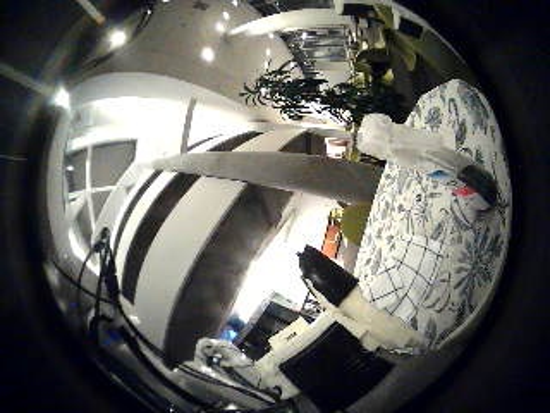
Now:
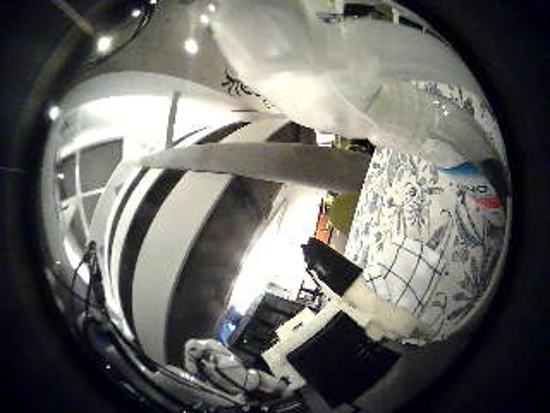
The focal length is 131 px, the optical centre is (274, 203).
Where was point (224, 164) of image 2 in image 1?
[238, 171]
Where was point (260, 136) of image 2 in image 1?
[273, 147]
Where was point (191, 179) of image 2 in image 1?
[205, 184]
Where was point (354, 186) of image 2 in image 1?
[366, 197]
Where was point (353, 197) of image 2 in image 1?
[364, 207]
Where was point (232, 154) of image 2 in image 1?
[247, 161]
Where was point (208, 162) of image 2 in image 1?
[222, 169]
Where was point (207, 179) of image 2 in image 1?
[220, 185]
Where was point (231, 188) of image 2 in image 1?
[244, 195]
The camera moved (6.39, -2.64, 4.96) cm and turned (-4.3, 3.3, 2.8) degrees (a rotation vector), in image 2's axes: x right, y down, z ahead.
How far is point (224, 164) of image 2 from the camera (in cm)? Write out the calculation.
In image 1: (238, 171)
Lens distortion: small
Corrected for the turn = (238, 171) rotated by (4.3, -3.3, -2.8) degrees = (227, 162)
Shift in x = 227 − 224 = 3 px, too small to triangulate
Estimated depth ≈ 201.5 cm
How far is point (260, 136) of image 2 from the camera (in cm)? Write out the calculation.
In image 1: (273, 147)
Lens distortion: small
Corrected for the turn = (273, 147) rotated by (4.3, -3.3, -2.8) degrees = (262, 135)
Shift in x = 262 − 260 = 2 px, too small to triangulate
Estimated depth ≈ 282.7 cm
